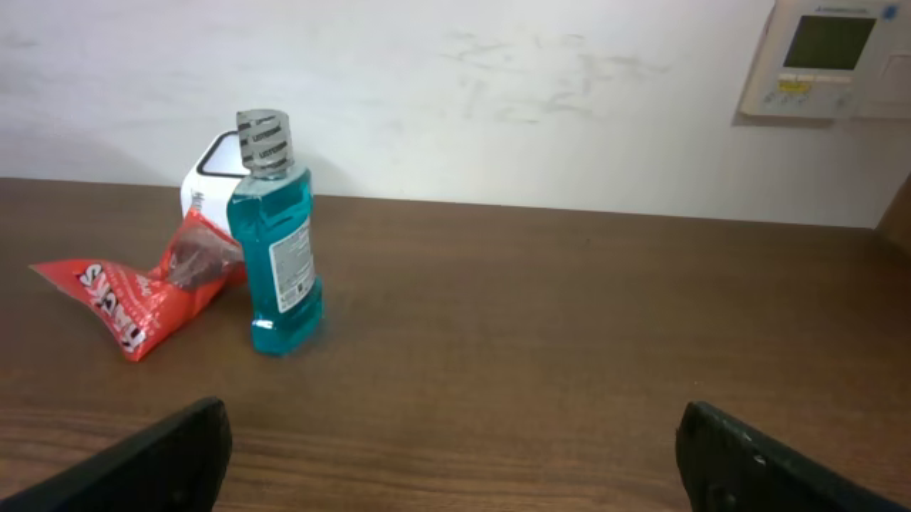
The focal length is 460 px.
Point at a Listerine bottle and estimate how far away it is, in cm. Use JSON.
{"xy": [271, 205], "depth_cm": 29.8}
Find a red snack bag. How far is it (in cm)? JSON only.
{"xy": [144, 305], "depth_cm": 34.1}
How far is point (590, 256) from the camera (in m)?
0.522
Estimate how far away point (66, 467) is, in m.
0.265
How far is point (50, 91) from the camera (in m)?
0.580
